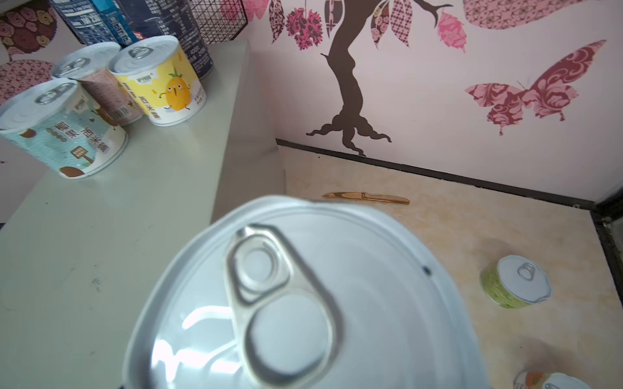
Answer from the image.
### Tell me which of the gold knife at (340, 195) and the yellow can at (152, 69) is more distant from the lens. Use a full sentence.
Checking the gold knife at (340, 195) against the yellow can at (152, 69), the farther from the camera turns out to be the gold knife.

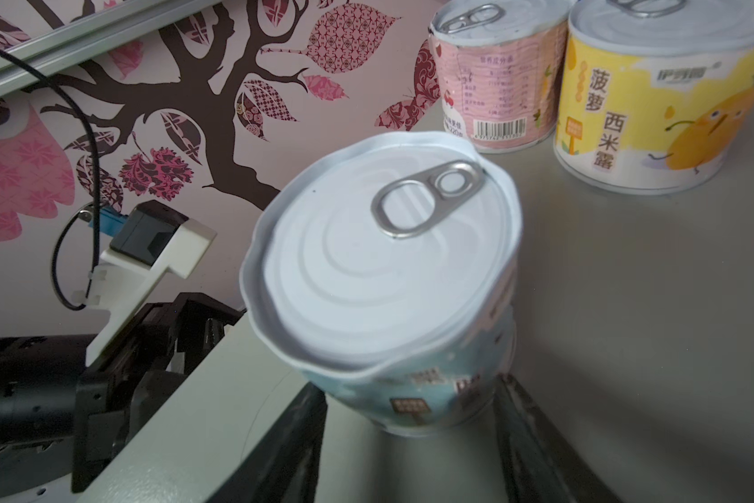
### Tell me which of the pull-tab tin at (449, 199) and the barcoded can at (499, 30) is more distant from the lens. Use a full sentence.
Checking the pull-tab tin at (449, 199) against the barcoded can at (499, 30), the farther from the camera turns out to be the barcoded can.

